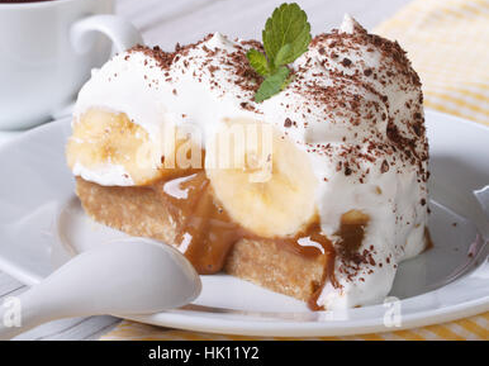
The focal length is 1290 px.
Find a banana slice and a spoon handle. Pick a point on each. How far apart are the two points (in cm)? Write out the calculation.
Banana slice: at (131, 147), depth ≈ 41.6 cm
Spoon handle: at (1, 322), depth ≈ 32.6 cm
Difference in the image plane ≈ 5.3 cm
Depth difference = 41.6 - 32.6 = 9.0 cm
Straight-line distance = √(difference in the image plane² + depth difference²) = √(5.3² + 9.0²) = 10.4 cm
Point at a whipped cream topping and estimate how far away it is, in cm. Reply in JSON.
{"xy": [311, 114], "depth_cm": 37.5}
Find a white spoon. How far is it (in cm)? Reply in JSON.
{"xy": [98, 289], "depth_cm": 34.7}
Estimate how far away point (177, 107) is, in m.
0.402
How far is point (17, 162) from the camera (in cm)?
44.1
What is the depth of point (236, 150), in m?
0.388
